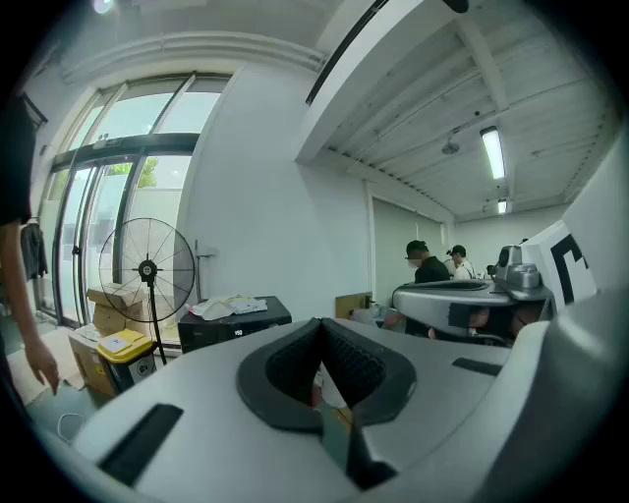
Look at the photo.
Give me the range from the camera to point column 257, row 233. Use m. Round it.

around 1.38 m

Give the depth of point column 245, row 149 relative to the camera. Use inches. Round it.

around 52 in

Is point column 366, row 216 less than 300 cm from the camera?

yes

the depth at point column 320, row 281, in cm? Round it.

around 167 cm

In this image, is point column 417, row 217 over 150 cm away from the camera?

yes

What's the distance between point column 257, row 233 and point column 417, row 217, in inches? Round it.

around 137 in

